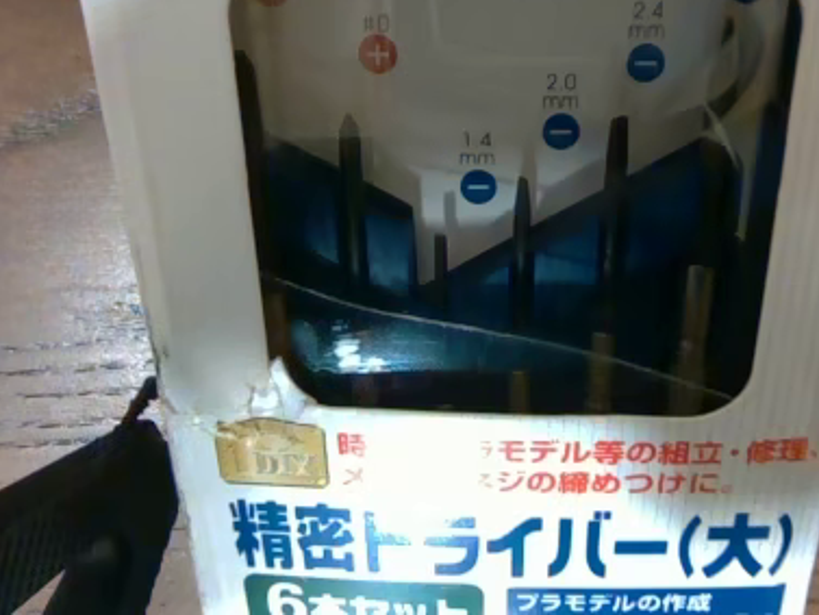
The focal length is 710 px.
[INFO] planar gripper move to the screwdriver box at (515, 70): 0.0 inches to the right; 2.1 inches up
